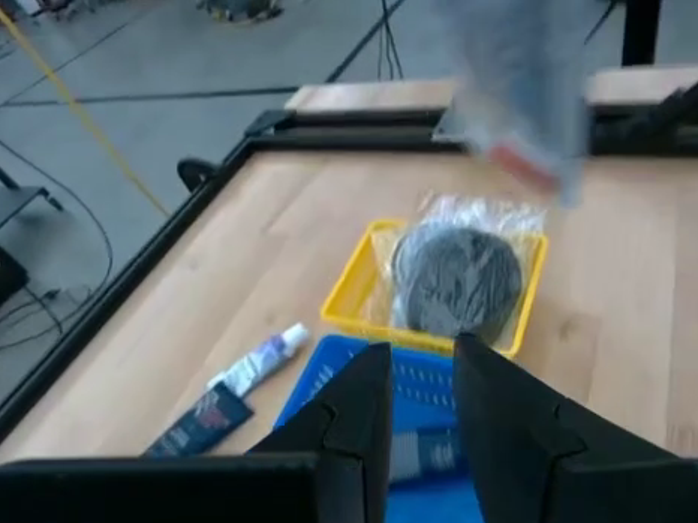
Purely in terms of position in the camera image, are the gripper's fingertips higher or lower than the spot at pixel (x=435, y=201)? lower
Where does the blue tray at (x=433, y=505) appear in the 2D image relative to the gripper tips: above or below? below
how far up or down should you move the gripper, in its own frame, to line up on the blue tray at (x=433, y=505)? down 0.195 meters
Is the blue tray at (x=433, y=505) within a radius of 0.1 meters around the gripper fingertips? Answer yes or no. no
